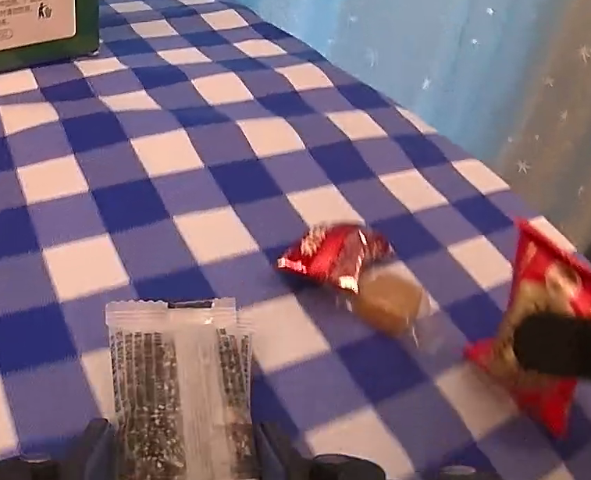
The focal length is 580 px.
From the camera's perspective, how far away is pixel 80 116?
0.28 m

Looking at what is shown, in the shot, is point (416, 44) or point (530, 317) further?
point (416, 44)

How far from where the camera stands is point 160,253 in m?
0.22

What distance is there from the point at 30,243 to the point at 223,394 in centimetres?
11.1

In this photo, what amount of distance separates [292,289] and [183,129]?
0.365 feet

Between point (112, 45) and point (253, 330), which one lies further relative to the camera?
point (112, 45)

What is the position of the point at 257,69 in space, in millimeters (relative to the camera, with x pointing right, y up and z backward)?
(-21, 106, -353)

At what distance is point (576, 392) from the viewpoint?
0.709 ft

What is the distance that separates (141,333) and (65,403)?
3.4 centimetres

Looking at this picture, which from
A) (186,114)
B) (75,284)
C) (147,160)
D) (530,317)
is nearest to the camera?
(530,317)

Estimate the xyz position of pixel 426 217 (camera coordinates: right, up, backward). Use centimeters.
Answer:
(6.4, 1.2, -28.2)

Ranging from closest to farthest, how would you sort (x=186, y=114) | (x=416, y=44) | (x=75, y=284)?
(x=75, y=284) → (x=186, y=114) → (x=416, y=44)

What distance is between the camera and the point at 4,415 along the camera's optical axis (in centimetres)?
15.7

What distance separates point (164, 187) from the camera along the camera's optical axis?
9.98 inches

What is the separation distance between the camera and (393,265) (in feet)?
0.82

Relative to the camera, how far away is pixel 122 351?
6.35 inches

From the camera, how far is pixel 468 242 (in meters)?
0.27

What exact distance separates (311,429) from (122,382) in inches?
2.50

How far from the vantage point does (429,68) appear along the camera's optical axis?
0.78 m

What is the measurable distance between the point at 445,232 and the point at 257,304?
11.0cm

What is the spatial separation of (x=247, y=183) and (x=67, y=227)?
0.09 meters

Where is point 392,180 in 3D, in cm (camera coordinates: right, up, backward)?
(5.0, 3.1, -29.9)

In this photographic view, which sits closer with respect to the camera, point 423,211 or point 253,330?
point 253,330
